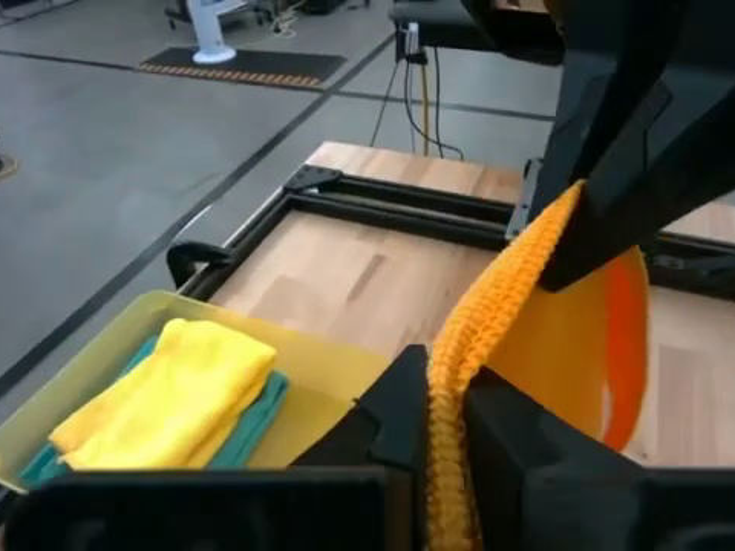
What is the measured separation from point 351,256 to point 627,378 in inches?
17.27

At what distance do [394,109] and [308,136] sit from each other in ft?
1.754

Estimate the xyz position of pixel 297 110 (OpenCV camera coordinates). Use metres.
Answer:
(-0.400, -0.946, 2.878)

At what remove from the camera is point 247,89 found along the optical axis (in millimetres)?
3143

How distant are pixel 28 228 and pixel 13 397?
0.969 m

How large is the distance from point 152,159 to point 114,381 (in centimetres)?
242.8

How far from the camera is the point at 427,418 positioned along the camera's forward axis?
78 millimetres

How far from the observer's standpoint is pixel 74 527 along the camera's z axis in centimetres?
3.7

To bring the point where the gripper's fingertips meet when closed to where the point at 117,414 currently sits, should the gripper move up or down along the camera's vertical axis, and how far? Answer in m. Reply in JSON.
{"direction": "down", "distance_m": 0.087}

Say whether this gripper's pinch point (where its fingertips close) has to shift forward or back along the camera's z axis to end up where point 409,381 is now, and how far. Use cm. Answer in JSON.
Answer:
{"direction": "back", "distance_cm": 2.4}

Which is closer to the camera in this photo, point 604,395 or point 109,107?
point 604,395

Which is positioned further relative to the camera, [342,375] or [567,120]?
[342,375]

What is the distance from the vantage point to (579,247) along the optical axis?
0.381ft

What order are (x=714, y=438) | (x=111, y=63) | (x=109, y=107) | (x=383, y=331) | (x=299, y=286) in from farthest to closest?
1. (x=111, y=63)
2. (x=109, y=107)
3. (x=299, y=286)
4. (x=383, y=331)
5. (x=714, y=438)

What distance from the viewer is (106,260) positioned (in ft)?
6.609

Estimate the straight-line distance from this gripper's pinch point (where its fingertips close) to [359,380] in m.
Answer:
0.318

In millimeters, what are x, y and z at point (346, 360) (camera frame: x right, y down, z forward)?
(-17, 70, 409)

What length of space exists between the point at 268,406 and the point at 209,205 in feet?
6.491

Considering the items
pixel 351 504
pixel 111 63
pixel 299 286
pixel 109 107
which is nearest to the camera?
pixel 351 504

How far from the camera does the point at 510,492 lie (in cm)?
6.0

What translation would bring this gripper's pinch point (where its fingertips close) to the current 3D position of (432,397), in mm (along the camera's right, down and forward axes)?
(-4, 1, -25)

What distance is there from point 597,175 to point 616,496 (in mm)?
95

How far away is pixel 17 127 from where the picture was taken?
2964 millimetres

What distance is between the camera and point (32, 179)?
99.54 inches

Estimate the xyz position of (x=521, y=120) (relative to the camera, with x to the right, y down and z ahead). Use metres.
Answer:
(0.821, -0.828, 2.614)

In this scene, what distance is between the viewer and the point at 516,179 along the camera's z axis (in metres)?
0.668

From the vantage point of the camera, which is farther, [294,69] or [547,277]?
[294,69]
